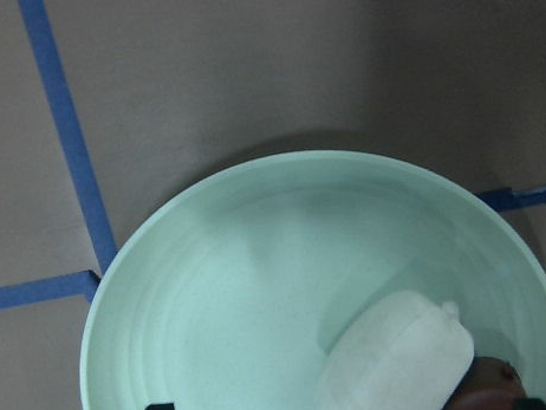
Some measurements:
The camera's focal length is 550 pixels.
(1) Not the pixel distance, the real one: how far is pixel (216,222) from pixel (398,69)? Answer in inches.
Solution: 3.8
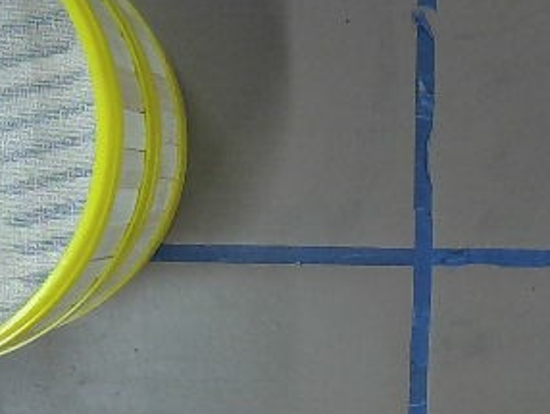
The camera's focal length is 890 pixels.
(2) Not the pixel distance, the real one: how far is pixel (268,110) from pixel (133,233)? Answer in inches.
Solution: 4.4
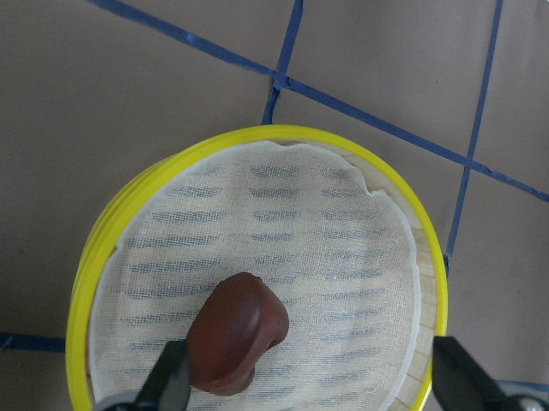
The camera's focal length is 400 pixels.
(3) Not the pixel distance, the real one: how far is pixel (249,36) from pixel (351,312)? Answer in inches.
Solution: 9.1
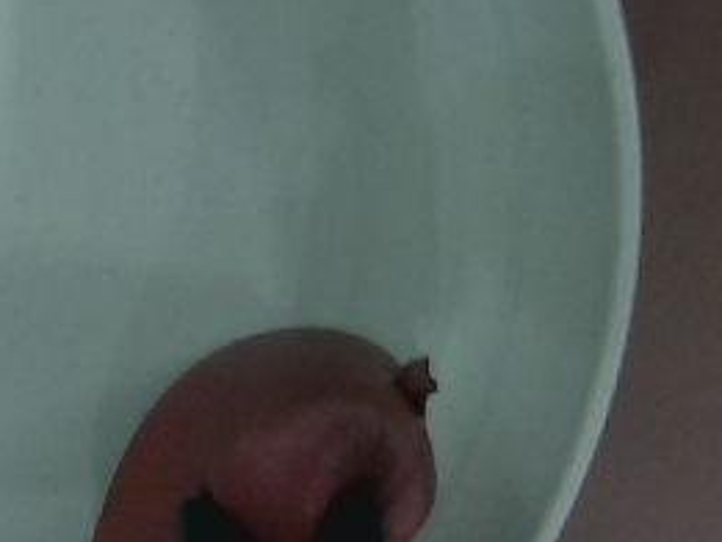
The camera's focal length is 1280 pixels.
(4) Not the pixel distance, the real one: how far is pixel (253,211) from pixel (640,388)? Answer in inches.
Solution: 2.8
